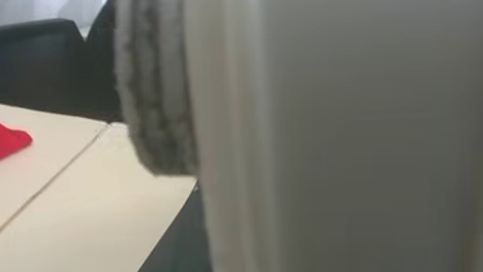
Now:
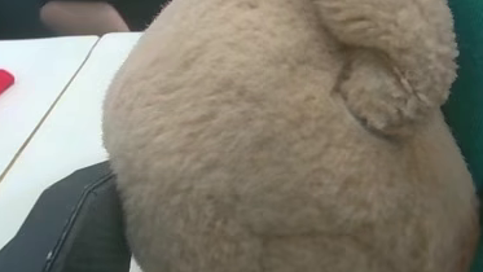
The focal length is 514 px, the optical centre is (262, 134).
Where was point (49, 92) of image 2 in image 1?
[61, 158]
